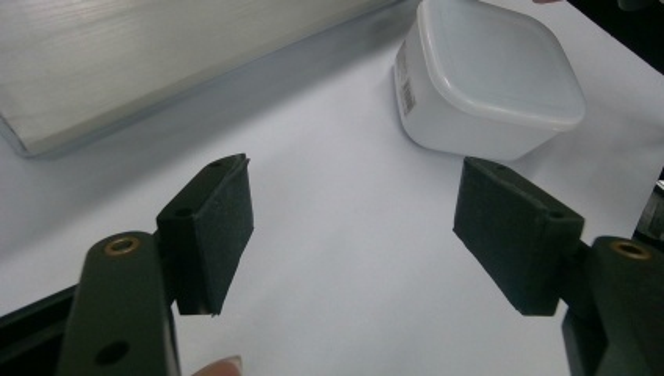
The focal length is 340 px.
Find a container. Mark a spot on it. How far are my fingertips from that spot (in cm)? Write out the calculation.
Where the fingertips would meet: pixel (362, 207), depth: about 11.2 cm
Container: pixel (490, 74), depth: about 22.5 cm
Ahead = object depth - fingertip depth = 22.5 - 11.2 = 11.3 cm
Right of the fingertips: about 9.7 cm
Down from the fingertips: about -8.2 cm
Straight-line distance = sqrt(ahead^2 + right^2 + down^2) = sqrt(11.3^2 + 9.7^2 + (-8.2)^2) = 17.0 cm
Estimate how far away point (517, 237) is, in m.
0.083
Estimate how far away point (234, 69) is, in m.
0.250
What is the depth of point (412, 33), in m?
0.252
